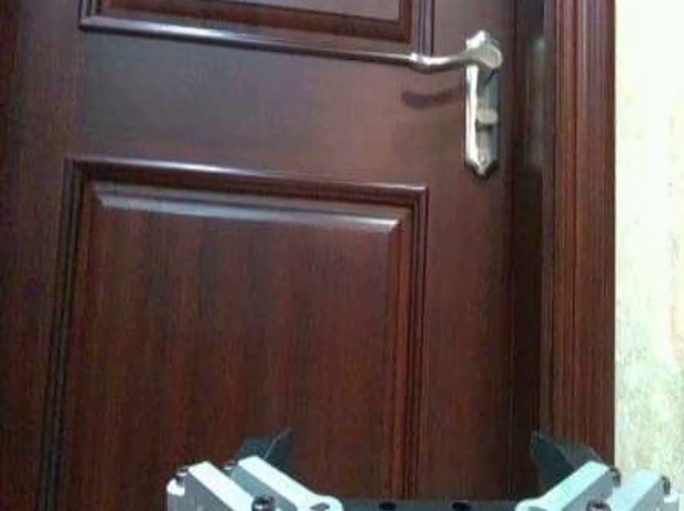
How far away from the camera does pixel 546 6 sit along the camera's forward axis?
59.5 cm

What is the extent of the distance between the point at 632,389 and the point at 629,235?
13.1 centimetres

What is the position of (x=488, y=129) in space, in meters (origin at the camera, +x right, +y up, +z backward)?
(0.197, 0.126, -0.661)

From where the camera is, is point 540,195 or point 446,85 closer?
point 540,195

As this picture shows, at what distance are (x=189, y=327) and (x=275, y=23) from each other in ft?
1.046

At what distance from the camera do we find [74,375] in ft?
2.104

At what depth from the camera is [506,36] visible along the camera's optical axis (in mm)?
680

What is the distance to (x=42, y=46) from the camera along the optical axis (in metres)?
0.680

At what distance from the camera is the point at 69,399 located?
638 millimetres

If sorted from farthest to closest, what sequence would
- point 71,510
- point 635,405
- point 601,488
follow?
point 71,510 > point 635,405 > point 601,488

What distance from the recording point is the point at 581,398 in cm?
51.5

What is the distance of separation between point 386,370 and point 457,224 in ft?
0.563

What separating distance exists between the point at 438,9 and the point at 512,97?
5.39 inches

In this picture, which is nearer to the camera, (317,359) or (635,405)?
(635,405)

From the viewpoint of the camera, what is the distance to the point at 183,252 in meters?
0.656

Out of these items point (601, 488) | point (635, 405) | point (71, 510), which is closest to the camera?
point (601, 488)

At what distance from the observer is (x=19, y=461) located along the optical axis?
63.0 cm

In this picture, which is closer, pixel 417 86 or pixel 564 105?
pixel 564 105

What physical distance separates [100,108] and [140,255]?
15.1 cm

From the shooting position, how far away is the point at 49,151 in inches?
26.22

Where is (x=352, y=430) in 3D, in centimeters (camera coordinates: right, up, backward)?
(1.6, -16.7, -63.6)

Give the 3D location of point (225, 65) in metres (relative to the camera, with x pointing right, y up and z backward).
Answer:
(-0.149, 0.186, -0.679)

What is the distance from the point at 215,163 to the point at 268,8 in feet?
0.564
